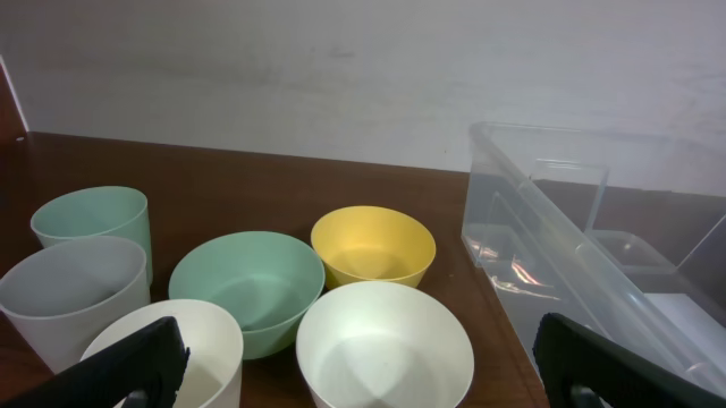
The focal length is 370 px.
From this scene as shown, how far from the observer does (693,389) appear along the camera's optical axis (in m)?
0.06

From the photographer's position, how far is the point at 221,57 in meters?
0.55

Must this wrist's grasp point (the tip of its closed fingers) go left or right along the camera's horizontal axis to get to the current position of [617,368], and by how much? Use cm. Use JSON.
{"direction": "right", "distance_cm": 4.8}

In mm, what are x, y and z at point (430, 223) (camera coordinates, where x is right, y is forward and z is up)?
(85, 475, -24)

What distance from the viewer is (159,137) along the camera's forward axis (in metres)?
0.61

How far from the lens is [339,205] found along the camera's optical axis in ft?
1.62

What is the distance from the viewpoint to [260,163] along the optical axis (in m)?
0.58

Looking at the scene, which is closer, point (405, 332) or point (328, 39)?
point (405, 332)

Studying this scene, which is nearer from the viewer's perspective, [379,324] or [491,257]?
[379,324]

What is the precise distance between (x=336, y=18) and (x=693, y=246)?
0.53 meters

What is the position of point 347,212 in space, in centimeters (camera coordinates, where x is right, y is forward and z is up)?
(-1.8, 39.1, -0.8)

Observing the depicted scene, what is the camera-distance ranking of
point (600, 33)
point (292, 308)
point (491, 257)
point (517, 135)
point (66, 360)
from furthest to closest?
point (600, 33)
point (517, 135)
point (491, 257)
point (292, 308)
point (66, 360)

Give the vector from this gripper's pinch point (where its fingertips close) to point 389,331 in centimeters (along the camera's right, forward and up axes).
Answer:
(2.1, 20.2, -6.9)

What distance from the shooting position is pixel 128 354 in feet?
0.24

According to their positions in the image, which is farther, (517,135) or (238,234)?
(517,135)

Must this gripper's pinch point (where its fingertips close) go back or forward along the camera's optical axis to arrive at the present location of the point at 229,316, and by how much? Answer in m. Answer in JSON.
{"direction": "forward", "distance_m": 0.107}

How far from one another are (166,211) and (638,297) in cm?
46.4

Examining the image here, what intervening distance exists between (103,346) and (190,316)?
4.2 cm

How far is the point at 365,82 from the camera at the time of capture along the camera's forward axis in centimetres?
56.2

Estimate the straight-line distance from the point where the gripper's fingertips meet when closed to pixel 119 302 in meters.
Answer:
0.19

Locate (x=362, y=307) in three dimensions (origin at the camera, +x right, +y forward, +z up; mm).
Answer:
(-2, 292, -81)

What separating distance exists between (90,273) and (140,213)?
5.3 cm

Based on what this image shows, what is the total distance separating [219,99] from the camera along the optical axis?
57.9 centimetres

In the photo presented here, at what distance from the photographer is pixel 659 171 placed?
1.461ft

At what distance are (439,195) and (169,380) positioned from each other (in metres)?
0.49

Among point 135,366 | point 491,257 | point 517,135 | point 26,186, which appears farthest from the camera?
point 26,186

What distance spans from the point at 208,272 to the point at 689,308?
47.8 centimetres
